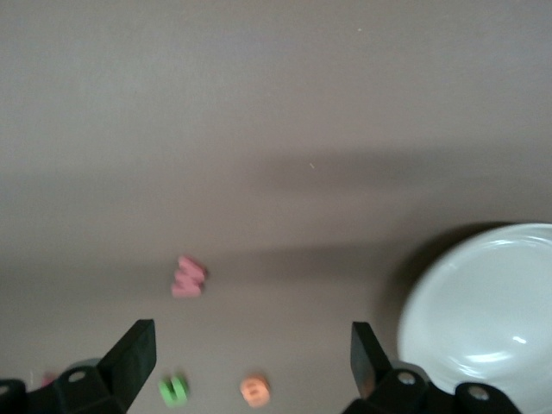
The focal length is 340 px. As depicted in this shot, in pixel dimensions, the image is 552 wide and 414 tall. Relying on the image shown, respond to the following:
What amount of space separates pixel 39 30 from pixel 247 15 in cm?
15.7

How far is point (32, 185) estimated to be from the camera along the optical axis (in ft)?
0.92

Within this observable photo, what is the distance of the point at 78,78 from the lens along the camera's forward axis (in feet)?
0.84

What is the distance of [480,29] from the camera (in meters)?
0.25

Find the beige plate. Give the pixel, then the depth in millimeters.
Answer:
(484, 303), 299 millimeters

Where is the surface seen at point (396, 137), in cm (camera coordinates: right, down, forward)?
(9.5, -5.7, 26.8)

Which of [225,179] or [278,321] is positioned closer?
[225,179]

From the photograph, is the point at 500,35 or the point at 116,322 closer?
the point at 500,35

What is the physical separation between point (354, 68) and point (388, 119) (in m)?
0.05

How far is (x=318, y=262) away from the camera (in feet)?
0.97

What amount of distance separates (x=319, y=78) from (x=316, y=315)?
0.674 feet

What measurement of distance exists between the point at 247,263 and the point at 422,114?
19.1 centimetres

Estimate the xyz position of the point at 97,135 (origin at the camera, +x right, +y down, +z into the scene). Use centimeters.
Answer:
(-14.7, -5.9, 26.8)

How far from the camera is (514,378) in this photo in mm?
320

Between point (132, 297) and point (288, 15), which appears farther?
point (132, 297)

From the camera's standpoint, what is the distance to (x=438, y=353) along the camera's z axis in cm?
31.1

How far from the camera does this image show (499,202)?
0.28 metres

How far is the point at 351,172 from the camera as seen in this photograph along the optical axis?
0.28 meters
